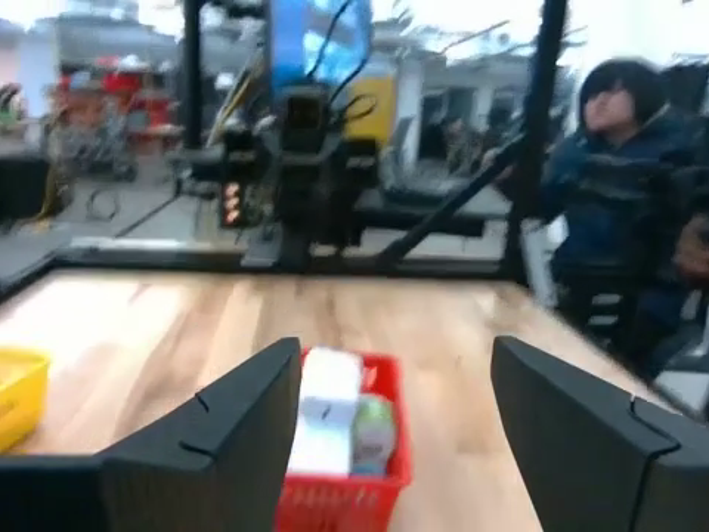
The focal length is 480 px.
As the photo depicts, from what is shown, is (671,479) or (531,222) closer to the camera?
(671,479)

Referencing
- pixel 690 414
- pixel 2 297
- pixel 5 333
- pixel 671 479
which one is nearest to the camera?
pixel 671 479

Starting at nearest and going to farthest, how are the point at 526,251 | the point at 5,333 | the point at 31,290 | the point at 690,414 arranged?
1. the point at 690,414
2. the point at 5,333
3. the point at 31,290
4. the point at 526,251

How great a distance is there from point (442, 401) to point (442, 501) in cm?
12.4

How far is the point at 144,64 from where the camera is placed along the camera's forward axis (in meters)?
4.681

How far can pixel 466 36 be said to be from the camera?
400.9 cm

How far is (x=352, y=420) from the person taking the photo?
0.982 feet

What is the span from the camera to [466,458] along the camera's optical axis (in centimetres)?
36.0

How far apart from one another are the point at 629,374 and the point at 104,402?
1.688 feet

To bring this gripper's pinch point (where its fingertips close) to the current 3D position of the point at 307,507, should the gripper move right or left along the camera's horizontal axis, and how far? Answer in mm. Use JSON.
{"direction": "left", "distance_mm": 38}

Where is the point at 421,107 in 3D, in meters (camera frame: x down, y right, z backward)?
(-1.367, 0.579, -4.126)

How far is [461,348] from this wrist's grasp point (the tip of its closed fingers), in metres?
0.453

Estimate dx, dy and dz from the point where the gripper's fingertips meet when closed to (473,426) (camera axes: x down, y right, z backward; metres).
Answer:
(0.115, 0.090, -0.290)

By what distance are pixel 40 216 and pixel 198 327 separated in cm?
413.5

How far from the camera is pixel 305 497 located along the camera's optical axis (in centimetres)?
27.5

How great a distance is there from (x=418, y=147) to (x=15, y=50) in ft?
12.133

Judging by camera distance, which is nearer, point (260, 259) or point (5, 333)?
point (5, 333)

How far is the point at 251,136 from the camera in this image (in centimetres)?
55.2

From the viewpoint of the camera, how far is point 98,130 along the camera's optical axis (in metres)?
4.734

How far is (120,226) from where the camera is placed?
3.911 meters

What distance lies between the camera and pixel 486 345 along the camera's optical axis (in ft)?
1.821

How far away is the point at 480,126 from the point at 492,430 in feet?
13.811

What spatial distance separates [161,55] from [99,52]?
1.844ft

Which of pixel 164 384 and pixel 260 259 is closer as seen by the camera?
pixel 164 384

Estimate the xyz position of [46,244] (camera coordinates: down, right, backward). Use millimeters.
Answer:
(-157, -2261, -3494)

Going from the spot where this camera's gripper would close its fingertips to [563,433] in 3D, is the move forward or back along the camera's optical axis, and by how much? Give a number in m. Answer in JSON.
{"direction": "back", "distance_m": 0.033}

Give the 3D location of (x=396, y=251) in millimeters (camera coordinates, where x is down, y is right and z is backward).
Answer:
(-22, 67, -757)
